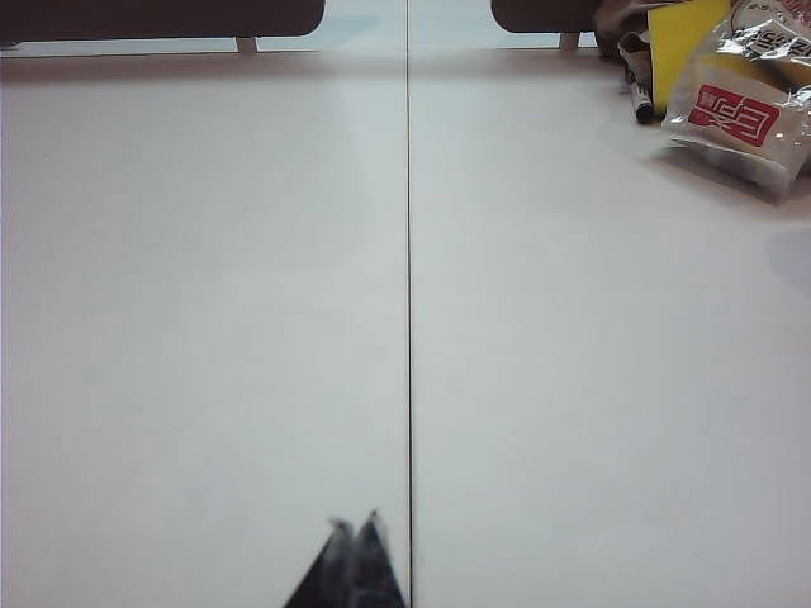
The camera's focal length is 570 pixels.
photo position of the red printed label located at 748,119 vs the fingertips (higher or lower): higher
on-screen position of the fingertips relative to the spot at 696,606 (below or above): above
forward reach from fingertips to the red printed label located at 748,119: 35.7 cm
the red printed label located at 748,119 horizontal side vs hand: right
